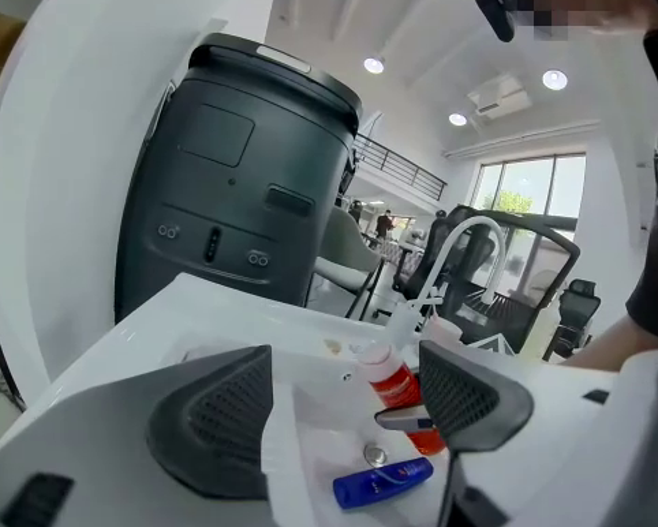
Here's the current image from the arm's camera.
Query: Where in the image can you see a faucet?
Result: (x=497, y=260)
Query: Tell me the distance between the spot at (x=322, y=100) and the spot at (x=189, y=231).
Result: Approximately 454 millimeters.
